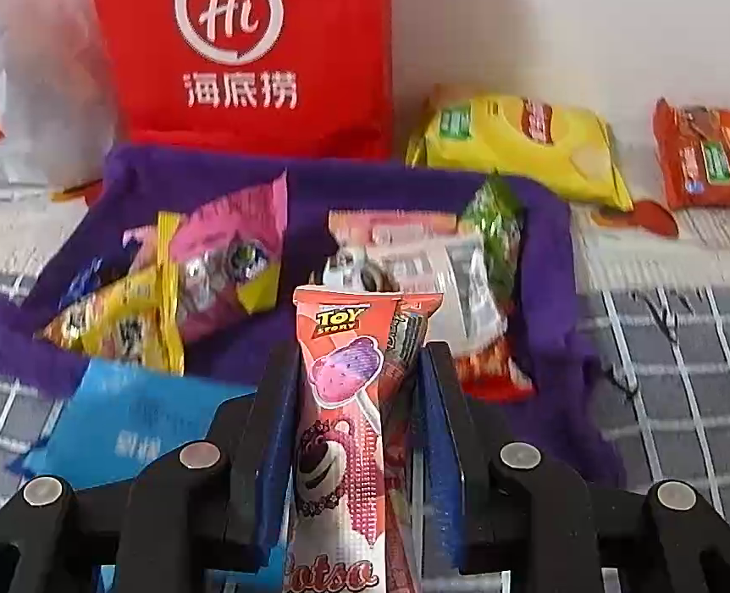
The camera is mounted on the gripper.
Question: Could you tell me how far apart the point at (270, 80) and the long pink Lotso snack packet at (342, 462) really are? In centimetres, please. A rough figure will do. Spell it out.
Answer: thirty-three centimetres

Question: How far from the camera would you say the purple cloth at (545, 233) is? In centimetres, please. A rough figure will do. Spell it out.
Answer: thirty-four centimetres

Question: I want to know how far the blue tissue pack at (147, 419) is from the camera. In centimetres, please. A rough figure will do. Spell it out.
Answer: twenty-one centimetres

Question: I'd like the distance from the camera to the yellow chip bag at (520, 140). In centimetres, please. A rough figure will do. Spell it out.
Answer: forty centimetres

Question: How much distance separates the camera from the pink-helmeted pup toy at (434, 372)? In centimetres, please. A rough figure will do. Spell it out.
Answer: can't see any pink-helmeted pup toy

